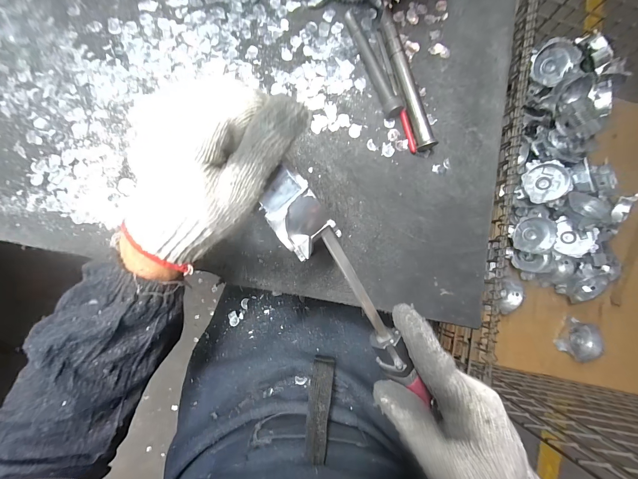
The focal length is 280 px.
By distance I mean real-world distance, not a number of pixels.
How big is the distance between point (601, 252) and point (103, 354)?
4.475 feet

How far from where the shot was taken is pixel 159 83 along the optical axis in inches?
13.54

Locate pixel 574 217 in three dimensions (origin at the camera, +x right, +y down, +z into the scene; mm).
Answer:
(846, -74, 932)

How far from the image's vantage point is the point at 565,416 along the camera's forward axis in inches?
24.11

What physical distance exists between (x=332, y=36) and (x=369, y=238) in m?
0.272

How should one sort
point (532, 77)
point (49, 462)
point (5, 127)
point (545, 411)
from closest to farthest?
point (49, 462)
point (5, 127)
point (545, 411)
point (532, 77)

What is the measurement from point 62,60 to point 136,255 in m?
0.324

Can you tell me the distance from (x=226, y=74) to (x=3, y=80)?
10.20 inches

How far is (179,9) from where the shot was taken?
0.360m

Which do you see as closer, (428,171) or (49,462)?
(49,462)

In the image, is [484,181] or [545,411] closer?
[484,181]

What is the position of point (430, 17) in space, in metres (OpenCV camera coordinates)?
(0.155, -0.309, 0.391)

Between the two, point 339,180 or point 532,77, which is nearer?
point 339,180

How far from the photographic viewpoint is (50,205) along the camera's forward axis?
321 mm

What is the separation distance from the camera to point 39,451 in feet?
0.660

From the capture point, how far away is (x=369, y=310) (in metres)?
0.206

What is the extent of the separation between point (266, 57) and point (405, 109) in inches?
7.52

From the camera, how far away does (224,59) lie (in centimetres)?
35.9

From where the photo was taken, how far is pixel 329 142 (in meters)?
0.358

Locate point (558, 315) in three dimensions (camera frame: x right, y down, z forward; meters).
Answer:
(0.854, 0.270, 1.005)

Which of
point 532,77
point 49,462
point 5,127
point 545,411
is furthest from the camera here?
point 532,77

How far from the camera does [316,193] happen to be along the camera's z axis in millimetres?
348

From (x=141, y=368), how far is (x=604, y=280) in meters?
1.348
